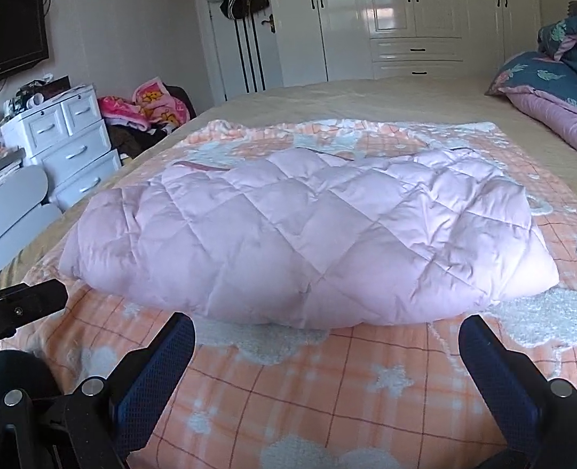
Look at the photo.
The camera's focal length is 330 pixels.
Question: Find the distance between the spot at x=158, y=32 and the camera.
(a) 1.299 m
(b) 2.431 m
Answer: b

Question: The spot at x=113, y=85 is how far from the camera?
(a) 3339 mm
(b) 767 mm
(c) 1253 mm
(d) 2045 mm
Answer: d

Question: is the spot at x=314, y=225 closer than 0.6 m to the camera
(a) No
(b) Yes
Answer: b

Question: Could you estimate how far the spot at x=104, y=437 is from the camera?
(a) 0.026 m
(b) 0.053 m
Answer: b

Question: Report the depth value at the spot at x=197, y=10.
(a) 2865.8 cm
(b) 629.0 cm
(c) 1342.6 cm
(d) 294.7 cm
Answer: d

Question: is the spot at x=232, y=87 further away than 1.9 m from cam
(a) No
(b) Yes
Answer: b

